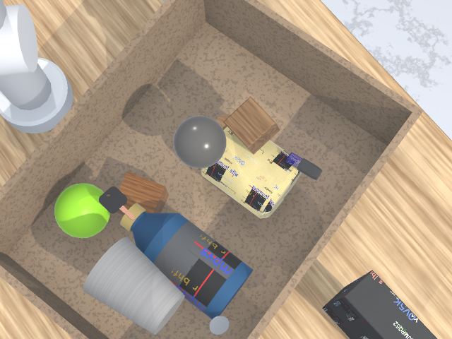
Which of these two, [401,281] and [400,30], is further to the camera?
[400,30]

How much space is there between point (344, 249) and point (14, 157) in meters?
0.418

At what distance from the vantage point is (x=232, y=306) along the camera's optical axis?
744 millimetres

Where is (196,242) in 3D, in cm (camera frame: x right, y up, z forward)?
(-3.1, -7.7, 68.0)

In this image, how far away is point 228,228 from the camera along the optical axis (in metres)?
0.769

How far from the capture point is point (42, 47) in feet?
2.759

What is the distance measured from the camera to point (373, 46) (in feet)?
4.963

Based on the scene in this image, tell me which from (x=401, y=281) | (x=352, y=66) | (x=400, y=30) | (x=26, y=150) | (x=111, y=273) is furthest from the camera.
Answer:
(x=400, y=30)

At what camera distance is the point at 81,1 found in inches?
33.80

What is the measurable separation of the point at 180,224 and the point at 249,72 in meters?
0.239

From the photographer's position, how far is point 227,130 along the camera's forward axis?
0.721 metres

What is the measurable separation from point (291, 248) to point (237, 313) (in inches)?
3.87

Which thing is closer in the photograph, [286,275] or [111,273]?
[111,273]

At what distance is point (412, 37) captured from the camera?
1.517m

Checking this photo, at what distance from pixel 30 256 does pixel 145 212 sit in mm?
161

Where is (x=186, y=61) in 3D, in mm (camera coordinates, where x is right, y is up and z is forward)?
(-51, 138, 829)

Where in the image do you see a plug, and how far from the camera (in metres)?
(304, 166), 0.699 metres

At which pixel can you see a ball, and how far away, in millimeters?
(200,142), 663 millimeters

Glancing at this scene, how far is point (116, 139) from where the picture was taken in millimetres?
802
